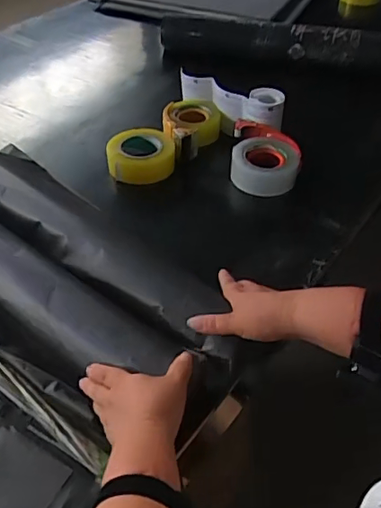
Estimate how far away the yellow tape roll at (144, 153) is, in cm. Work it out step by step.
Edge pixels: (106, 156), (175, 156)
Real span: about 13.1 cm
Apparent span = 175 - 106 = 69 px
Focal length: about 520 px
Distance = focal length * real span / apparent span = 520 * 13.1 / 69 = 98.7 cm
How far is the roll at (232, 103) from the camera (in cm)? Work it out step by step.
Edge pixels: (181, 97), (283, 118)
Real span: about 19.8 cm
Apparent span = sqrt((283 - 181)^2 + (118 - 97)^2) = 104 px
Distance = focal length * real span / apparent span = 520 * 19.8 / 104 = 99.0 cm
